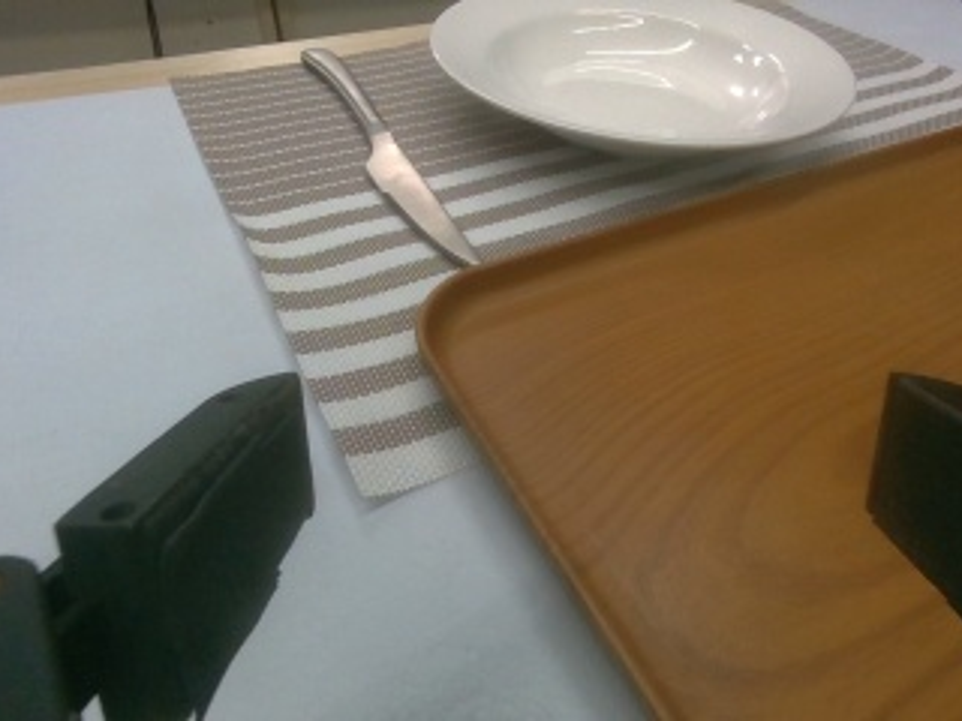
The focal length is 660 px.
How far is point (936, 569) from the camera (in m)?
0.08
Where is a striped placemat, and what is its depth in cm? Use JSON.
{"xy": [533, 190], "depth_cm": 29.0}
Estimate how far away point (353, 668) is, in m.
0.15
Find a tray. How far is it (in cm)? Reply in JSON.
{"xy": [665, 355], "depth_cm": 21.6}
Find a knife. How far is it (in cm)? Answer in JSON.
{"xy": [392, 172], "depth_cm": 28.7}
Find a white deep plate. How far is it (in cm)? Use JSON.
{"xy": [644, 76], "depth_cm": 37.1}
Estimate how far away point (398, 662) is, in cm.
14.8
